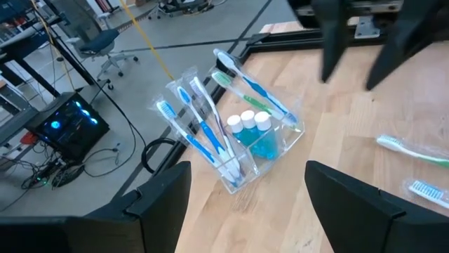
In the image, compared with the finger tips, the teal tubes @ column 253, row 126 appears higher.
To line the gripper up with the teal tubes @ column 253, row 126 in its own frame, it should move 3.2 cm right and 6.5 cm down.
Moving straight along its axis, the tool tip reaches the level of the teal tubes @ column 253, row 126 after 24.5 cm.
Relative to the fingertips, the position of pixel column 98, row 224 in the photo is lower.
